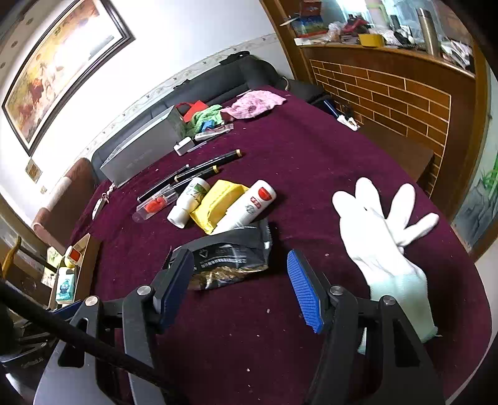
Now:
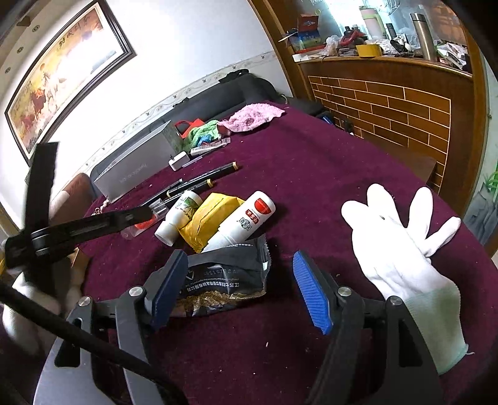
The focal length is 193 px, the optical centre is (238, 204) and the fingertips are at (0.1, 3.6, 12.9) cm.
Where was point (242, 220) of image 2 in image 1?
[247, 206]
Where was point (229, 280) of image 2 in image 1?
[238, 257]
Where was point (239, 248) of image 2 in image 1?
[245, 230]
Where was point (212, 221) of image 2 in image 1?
[220, 206]
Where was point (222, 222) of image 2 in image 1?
[229, 207]
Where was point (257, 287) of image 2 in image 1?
[260, 263]
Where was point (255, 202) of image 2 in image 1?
[258, 190]
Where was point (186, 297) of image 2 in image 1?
[200, 272]
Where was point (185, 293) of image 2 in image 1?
[199, 269]
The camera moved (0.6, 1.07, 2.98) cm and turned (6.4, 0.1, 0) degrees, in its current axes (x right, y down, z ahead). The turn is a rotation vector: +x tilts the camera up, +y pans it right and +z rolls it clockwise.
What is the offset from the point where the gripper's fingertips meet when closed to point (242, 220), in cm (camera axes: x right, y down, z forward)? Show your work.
Match in image 1: (247, 206)
Lens distortion: small
Without the rotation = (247, 206) rotated by (-6.4, -0.1, 0) degrees = (247, 228)
Disparity in y = 228 - 220 = 8 px, too small to triangulate
Depth ≈ 18.8 cm
Right of the camera = (x - centre x) · depth / focal length = (242 - 238) · 18.8 / 193 = 0.4 cm
Down from the camera = (y - centre y) · depth / focal length = (220 - 204) · 18.8 / 193 = 1.6 cm
Offset = (right, down, depth) - fingertips = (0.4, 1.6, 18.8) - (0.1, 3.6, 12.9) = (0.3, -2.0, 5.9) cm
Between the fingers? no
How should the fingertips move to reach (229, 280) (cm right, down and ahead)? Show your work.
Match in image 1: (238, 257)
Lens distortion: small
Without the rotation = (238, 257) rotated by (-6.4, -0.1, 0) degrees = (238, 281)
Disparity in x = 238 - 229 = 9 px, too small to triangulate
Depth ≈ 13.8 cm
Right of the camera ≈ -0.7 cm
Down from the camera ≈ 5.8 cm
Offset = (right, down, depth) - fingertips = (-0.7, 5.8, 13.8) - (0.1, 3.6, 12.9) = (-0.8, 2.2, 0.9) cm
Between the fingers? no
